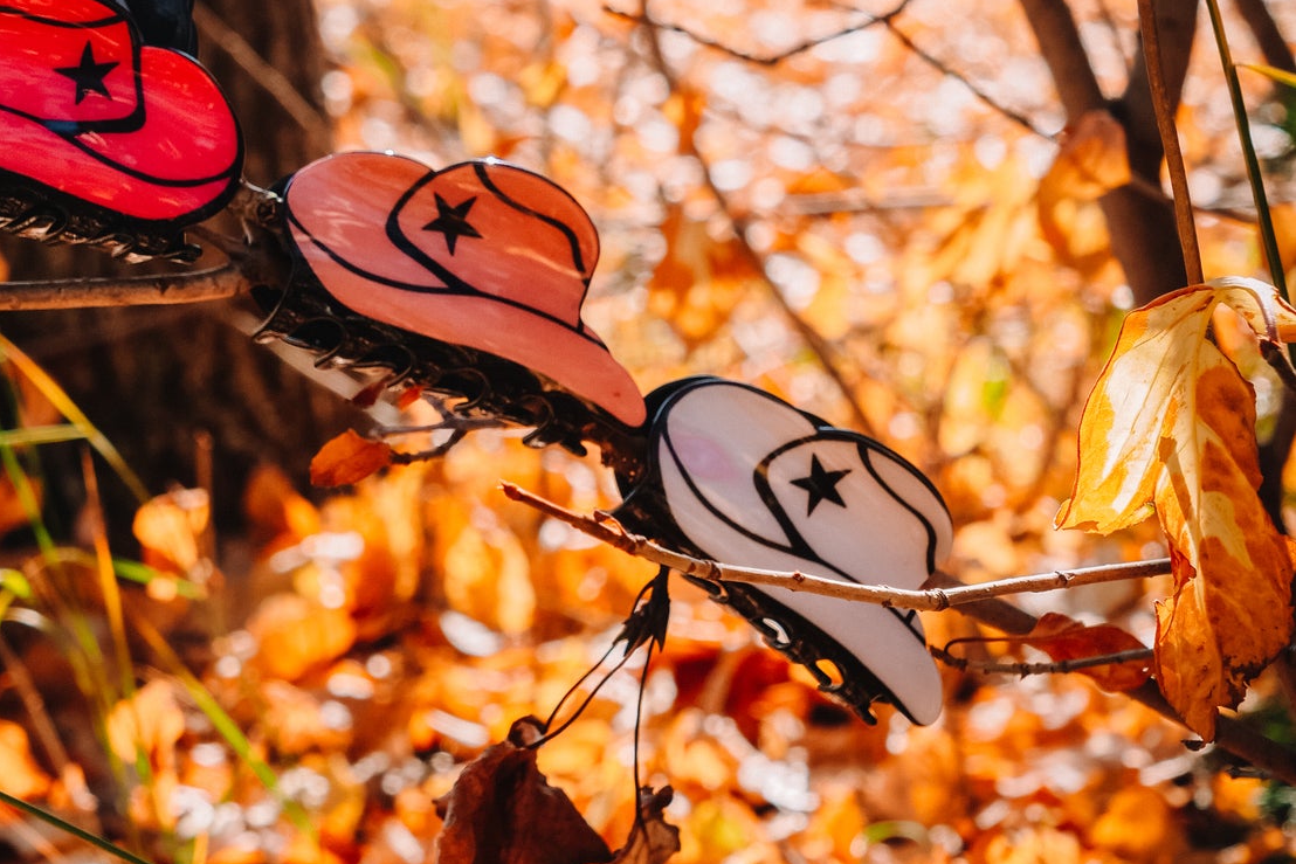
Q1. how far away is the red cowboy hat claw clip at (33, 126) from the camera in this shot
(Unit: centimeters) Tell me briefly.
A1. It's 49.1cm away.

